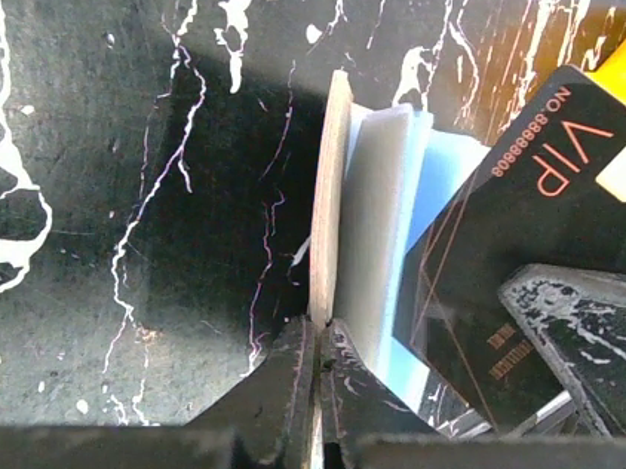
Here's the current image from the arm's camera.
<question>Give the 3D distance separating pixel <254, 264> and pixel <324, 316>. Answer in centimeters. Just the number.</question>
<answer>6.3</answer>
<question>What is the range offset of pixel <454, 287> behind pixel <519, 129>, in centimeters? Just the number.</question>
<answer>2.1</answer>
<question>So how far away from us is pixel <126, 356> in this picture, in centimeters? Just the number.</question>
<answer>17.0</answer>
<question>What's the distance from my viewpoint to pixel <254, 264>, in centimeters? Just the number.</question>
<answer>19.7</answer>
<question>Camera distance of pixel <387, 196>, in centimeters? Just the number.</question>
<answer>14.0</answer>
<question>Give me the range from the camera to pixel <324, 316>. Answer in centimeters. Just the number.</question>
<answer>13.9</answer>
